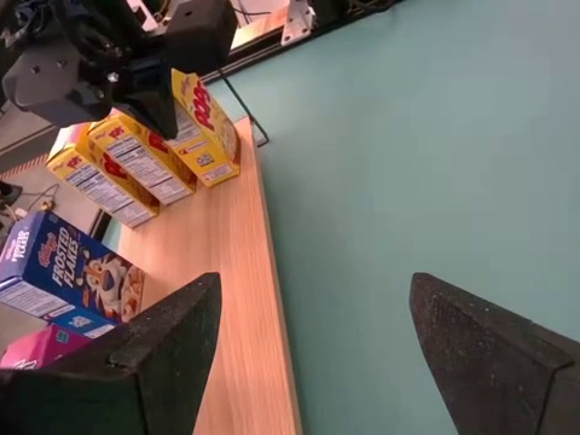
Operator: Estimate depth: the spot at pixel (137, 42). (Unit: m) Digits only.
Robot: 0.275
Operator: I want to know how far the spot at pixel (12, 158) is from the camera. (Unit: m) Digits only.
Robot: 3.836
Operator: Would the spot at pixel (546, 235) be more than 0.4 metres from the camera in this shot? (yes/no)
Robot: No.
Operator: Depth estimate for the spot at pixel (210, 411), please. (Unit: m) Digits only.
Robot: 0.282
